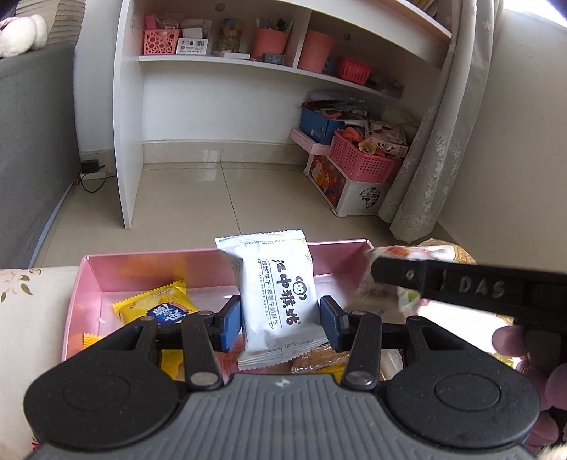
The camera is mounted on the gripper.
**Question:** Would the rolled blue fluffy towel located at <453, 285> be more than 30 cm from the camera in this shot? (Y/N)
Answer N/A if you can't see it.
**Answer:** N/A

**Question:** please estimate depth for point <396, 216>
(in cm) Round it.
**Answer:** 81

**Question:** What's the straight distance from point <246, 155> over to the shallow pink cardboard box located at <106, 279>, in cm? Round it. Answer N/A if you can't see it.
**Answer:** 98

